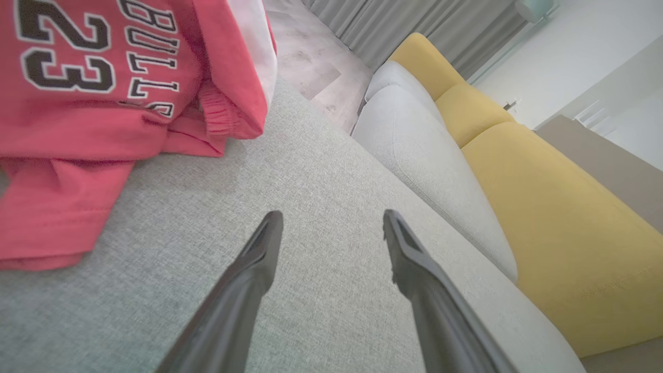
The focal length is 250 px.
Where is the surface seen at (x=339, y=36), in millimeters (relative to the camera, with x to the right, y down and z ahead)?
(90, -2099, 3249)

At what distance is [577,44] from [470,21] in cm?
144.9

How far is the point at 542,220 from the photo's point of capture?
32.66 inches

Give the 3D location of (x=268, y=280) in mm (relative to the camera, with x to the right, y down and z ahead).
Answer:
(-21, 27, 83)

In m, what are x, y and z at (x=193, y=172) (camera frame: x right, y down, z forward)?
(-0.090, -0.017, 0.164)

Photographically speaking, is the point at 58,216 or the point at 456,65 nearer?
the point at 58,216

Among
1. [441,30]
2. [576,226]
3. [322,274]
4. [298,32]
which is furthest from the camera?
[441,30]

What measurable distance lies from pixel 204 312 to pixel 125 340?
0.243 ft

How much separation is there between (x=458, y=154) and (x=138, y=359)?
123.3cm

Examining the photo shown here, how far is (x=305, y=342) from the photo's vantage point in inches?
5.73

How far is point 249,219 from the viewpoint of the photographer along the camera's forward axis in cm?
16.9

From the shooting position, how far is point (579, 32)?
1891mm

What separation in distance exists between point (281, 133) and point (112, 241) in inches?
6.76

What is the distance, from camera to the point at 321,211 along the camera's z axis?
0.719 feet

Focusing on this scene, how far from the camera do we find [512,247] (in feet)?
2.780

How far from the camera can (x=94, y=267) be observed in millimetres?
107

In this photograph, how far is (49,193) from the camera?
3.93 inches

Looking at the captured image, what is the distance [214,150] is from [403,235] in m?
0.149

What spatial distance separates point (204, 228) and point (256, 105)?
0.081 m

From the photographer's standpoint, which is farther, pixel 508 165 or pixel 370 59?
pixel 370 59

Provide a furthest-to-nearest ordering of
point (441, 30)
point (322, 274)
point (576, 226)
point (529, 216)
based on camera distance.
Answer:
1. point (441, 30)
2. point (529, 216)
3. point (576, 226)
4. point (322, 274)

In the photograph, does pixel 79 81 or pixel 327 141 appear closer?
pixel 79 81

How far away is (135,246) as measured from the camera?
121 mm
